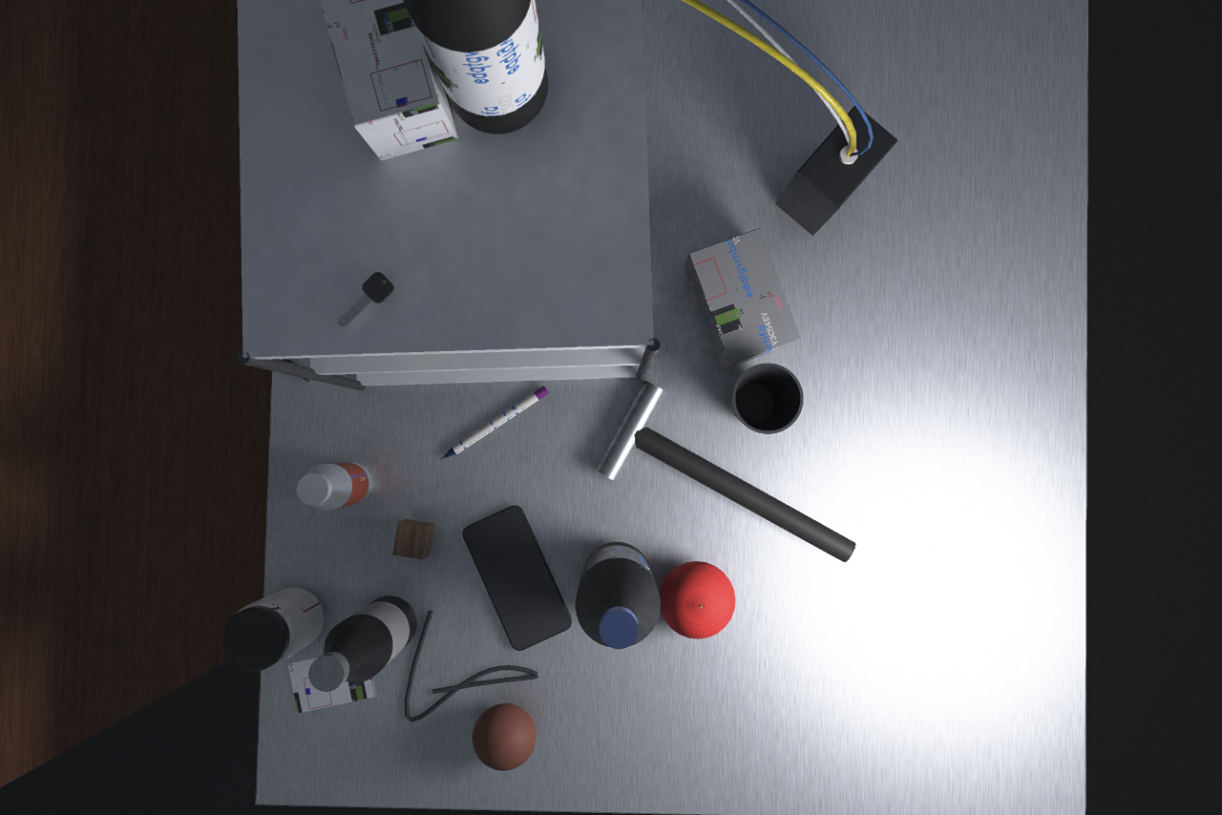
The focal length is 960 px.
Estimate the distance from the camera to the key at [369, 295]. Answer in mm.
714 millimeters
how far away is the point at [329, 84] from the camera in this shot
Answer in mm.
724 millimeters
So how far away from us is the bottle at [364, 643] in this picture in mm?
876 millimeters
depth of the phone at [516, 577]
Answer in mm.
1036 millimeters
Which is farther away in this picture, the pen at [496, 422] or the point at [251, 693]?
the point at [251, 693]
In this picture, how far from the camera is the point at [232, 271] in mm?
1727 millimeters
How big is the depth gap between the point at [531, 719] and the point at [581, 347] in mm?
284 millimeters
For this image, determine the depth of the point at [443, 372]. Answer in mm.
1036 millimeters
